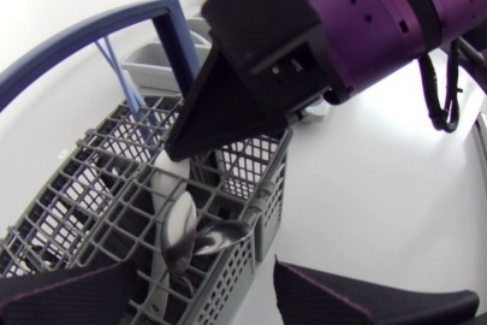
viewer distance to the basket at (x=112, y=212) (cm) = 15.2
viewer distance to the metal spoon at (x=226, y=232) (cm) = 13.2
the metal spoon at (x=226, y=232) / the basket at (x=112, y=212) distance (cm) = 7.0
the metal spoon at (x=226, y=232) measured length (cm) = 2.9
